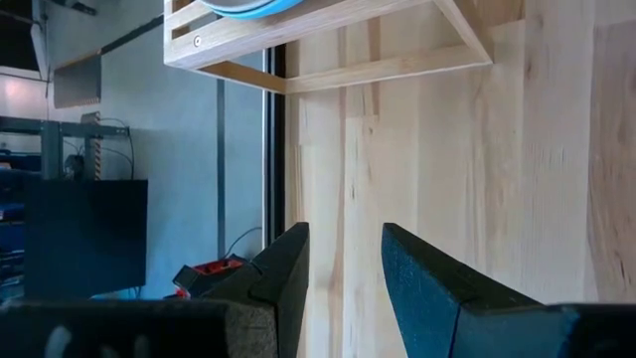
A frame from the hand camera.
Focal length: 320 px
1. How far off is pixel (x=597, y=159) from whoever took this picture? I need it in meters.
0.242 meters
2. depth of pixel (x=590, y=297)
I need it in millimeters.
246 millimeters
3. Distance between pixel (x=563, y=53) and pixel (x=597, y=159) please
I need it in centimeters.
8.8 centimeters
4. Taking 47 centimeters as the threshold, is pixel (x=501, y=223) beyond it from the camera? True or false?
False
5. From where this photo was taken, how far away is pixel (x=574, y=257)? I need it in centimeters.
25.1 centimeters
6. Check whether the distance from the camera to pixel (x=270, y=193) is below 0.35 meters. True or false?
False
